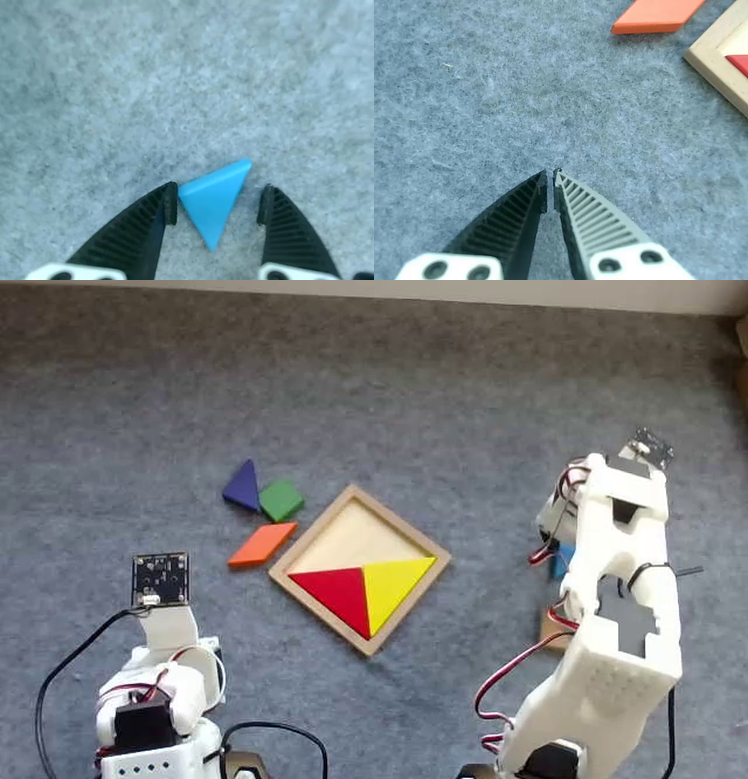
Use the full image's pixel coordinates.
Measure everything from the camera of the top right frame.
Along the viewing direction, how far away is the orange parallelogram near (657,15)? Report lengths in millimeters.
127mm
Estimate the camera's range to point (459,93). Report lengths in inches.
5.5in
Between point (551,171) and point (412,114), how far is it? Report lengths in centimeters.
7.9cm
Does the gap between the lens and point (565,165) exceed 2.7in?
yep
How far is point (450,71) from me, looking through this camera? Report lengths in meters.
0.140m
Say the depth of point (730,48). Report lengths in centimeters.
13.1cm
